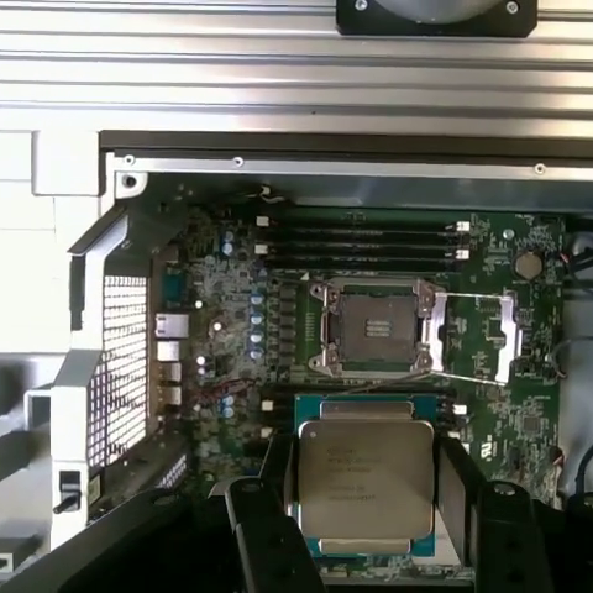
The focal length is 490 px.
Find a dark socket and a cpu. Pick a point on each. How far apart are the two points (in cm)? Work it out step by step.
Dark socket: pixel (376, 329), depth ≈ 37.1 cm
Cpu: pixel (363, 476), depth ≈ 15.4 cm
Gap across the image ≈ 4.3 cm
Depth gap = 37.1 - 15.4 = 21.7 cm
Straight-line distance = √(gap across the image² + depth gap²) = √(4.3² + 21.7²) = 22.1 cm
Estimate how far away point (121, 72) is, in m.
0.39
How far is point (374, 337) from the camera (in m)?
0.37
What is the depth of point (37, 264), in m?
0.40
